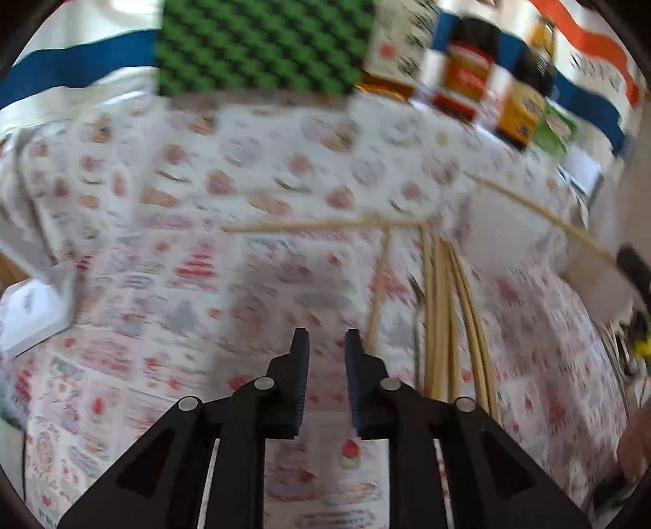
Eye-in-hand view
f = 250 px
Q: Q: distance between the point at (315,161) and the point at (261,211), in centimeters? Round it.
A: 8 cm
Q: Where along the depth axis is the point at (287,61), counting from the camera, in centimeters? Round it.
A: 14 cm
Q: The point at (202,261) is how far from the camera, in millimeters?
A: 210 mm
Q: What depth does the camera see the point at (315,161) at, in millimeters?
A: 231 mm
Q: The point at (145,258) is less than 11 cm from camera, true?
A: no
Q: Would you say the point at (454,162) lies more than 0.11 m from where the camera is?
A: yes
